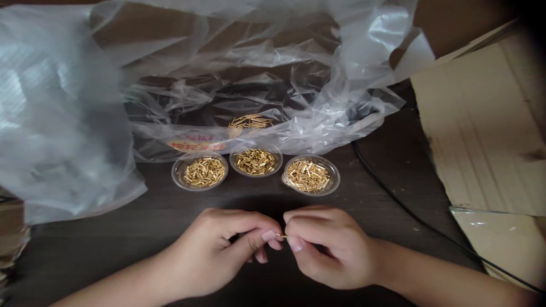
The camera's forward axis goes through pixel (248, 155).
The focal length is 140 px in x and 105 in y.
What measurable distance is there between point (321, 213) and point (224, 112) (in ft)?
0.844

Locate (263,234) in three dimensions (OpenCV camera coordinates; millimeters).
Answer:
(15, 108, 142)

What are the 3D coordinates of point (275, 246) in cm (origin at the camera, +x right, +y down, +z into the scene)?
(2.9, 13.2, 15.1)

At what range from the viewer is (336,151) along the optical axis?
0.248 meters

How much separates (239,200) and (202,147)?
0.129m

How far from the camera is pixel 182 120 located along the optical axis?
0.276 metres

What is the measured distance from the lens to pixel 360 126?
0.167 metres

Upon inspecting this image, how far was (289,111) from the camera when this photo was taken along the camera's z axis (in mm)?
272

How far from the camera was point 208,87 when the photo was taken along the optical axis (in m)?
0.234

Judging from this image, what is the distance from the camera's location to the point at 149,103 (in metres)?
0.216

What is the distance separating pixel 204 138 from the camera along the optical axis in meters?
0.231

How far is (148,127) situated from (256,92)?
20.3 centimetres

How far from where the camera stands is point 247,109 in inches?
10.58

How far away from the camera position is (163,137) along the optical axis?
0.693 ft

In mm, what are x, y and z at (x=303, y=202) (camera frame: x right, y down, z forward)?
(84, 96, 210)

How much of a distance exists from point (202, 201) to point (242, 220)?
0.327ft
